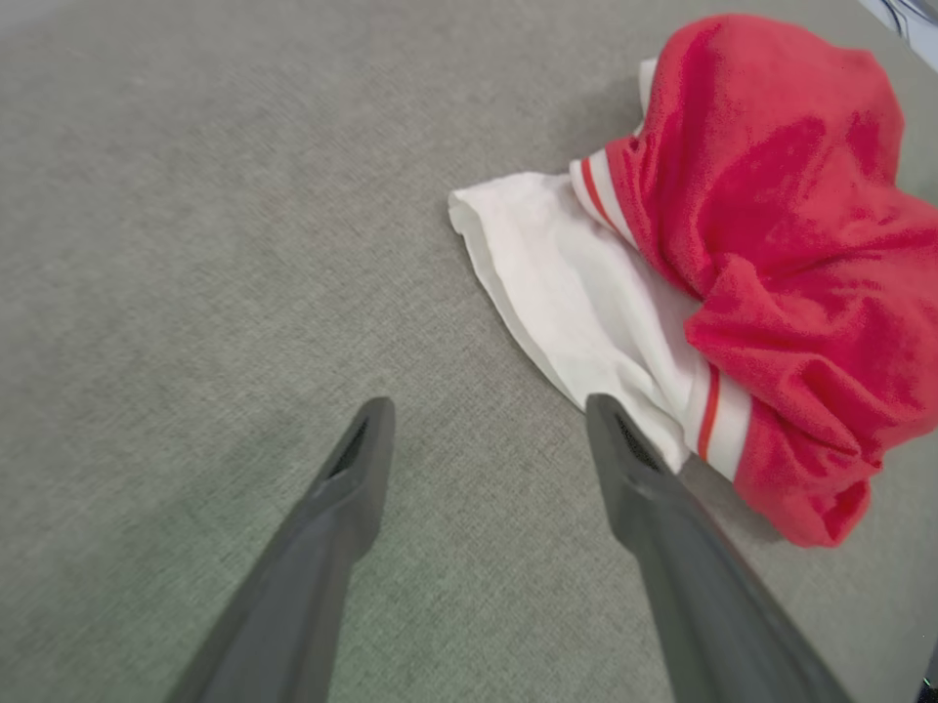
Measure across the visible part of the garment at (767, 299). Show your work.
Actual span ≈ 14.0 cm
Opposite edges: (641, 125), (881, 456)
Apparent span = √((881 − 641)² + (456 − 125)²) = 409 px
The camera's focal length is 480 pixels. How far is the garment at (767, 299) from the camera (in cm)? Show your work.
Depth = focal length × actual span / apparent span = 480 × 14.0 / 409 = 16.4 cm
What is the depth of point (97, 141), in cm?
17.2
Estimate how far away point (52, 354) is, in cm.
14.1
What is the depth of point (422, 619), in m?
0.141
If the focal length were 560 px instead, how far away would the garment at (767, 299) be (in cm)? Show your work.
Depth = focal length × actual span / apparent span = 560 × 14.0 / 409 = 19.2 cm
